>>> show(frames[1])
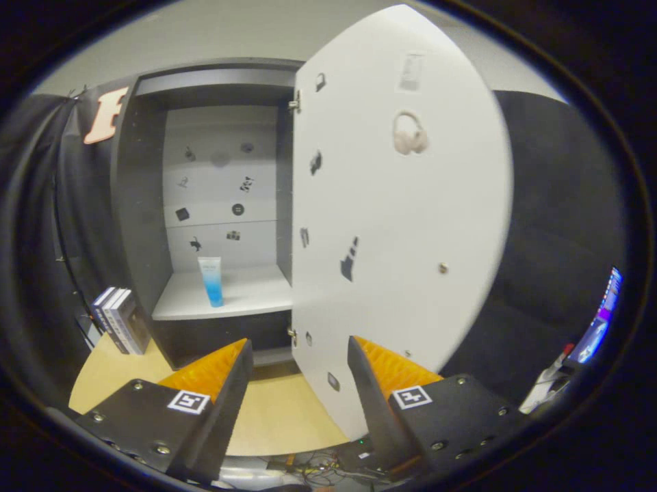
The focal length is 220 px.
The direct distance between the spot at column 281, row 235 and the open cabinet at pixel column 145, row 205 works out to 38.6 cm.
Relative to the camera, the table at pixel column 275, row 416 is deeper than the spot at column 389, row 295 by 20.3 cm.
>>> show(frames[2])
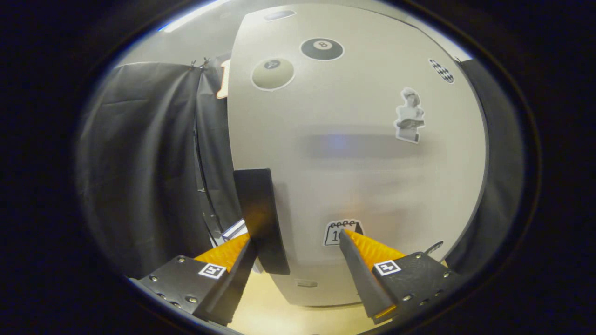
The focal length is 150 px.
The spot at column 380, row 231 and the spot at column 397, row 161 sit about 7.8 cm from each other.
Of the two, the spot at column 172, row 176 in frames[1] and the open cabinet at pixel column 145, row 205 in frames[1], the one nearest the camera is the open cabinet at pixel column 145, row 205 in frames[1].
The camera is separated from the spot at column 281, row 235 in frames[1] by 63.2 cm.
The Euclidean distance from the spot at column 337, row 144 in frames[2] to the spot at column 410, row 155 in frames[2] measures 6.8 cm.
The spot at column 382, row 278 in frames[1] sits 21.2 cm from the camera.
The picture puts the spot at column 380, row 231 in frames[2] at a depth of 12.6 cm.
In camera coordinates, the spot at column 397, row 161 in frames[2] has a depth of 11.0 cm.
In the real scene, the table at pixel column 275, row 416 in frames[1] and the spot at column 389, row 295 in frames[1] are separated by 53.6 cm, point to point.
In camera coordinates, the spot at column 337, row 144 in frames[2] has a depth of 10.9 cm.
